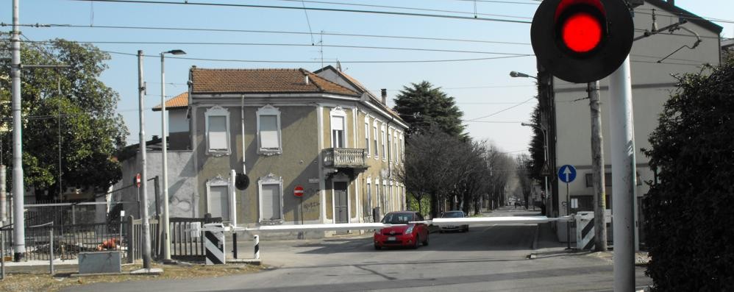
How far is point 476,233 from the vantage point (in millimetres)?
38781

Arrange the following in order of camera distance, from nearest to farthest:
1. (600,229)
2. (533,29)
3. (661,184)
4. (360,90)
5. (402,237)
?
(533,29) < (661,184) < (600,229) < (402,237) < (360,90)

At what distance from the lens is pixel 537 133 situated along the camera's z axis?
6575cm

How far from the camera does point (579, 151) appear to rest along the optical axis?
2845 centimetres

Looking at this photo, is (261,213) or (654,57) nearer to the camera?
(654,57)

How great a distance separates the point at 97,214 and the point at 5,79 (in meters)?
16.5

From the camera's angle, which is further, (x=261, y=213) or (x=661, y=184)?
(x=261, y=213)

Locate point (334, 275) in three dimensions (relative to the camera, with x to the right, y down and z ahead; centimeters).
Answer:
(-73, 289, 1580)

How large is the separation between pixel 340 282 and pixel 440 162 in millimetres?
37943

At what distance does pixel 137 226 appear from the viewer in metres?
18.9

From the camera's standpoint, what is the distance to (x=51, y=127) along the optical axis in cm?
4766

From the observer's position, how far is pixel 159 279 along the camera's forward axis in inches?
624

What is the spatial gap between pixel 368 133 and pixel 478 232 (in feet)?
30.8

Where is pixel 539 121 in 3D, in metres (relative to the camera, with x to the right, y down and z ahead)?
(13.94, -1.96, 57.25)

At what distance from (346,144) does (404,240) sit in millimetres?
15030

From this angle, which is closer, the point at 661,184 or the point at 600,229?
the point at 661,184

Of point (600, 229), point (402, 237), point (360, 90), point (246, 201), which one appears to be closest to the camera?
point (600, 229)

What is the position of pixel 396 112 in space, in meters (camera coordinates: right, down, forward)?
(2.95, -3.35, 70.12)

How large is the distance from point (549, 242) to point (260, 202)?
16.3 metres

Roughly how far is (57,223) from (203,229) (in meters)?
11.2

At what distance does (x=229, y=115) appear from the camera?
122ft

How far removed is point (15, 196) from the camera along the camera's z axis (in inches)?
733

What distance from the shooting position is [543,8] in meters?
3.81
